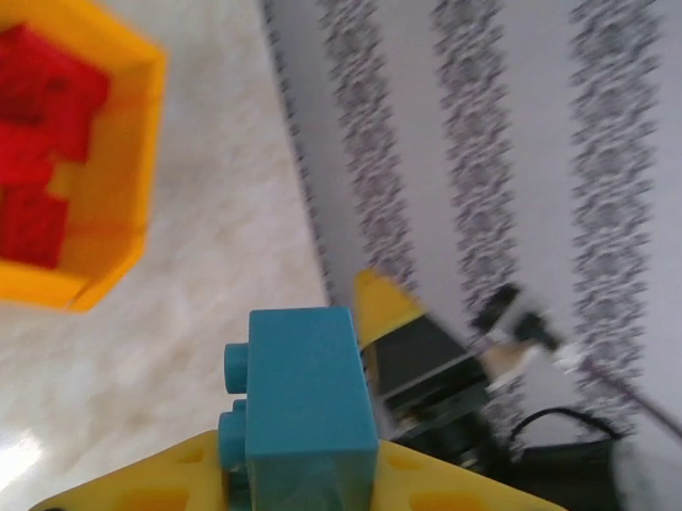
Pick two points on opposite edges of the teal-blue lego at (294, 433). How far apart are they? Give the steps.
Actual size ≈ 2.0 cm
Opposite edges: (245, 443), (373, 418)
Size in the image = √((373 − 245)² + (443 − 418)²) = 130 px
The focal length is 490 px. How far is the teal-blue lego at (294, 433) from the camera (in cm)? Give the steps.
Distance from the camera = focal length × actual size ÷ size in the image = 490 × 2.0 ÷ 130 = 7.5 cm
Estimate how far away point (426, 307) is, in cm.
69.3
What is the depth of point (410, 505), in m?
0.067
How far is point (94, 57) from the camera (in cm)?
31.5
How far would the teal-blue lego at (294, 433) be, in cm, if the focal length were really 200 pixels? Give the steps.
Distance from the camera = focal length × actual size ÷ size in the image = 200 × 2.0 ÷ 130 = 3.1 cm
